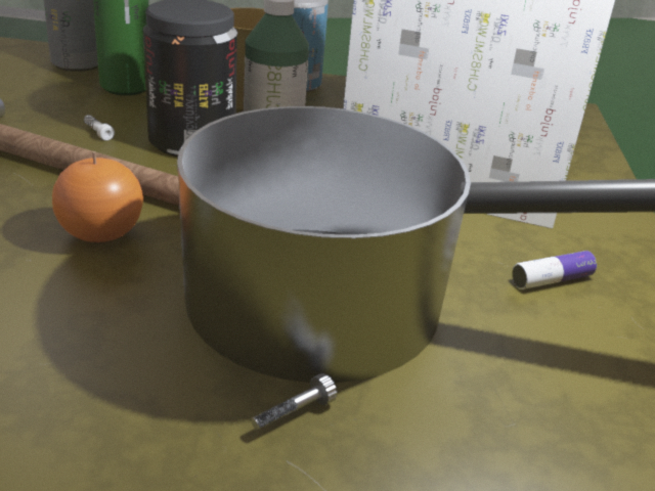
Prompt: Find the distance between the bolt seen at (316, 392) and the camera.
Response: The camera is 48.5 centimeters from the bolt seen at (316, 392).

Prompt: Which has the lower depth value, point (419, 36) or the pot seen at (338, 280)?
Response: The nearer one is the pot seen at (338, 280).

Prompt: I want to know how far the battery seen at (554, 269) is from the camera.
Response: Estimated at 62.2 centimeters.

